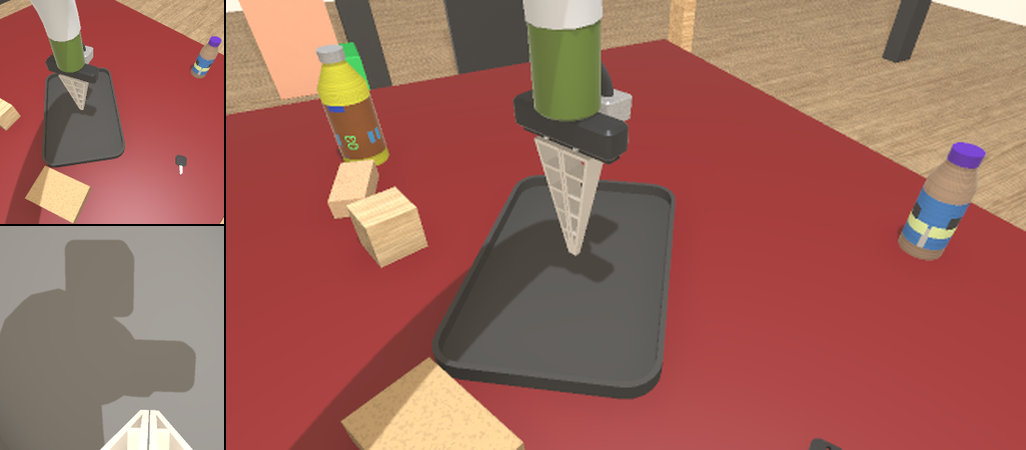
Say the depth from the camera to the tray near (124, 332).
roughly 6 in
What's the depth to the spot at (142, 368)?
roughly 6 in
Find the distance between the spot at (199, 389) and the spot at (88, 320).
roughly 3 in
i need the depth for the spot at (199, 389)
roughly 6 in
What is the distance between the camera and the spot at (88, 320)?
roughly 6 in
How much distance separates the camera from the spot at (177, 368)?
roughly 6 in
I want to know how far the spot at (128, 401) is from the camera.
roughly 6 in
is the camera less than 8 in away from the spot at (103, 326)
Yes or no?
yes
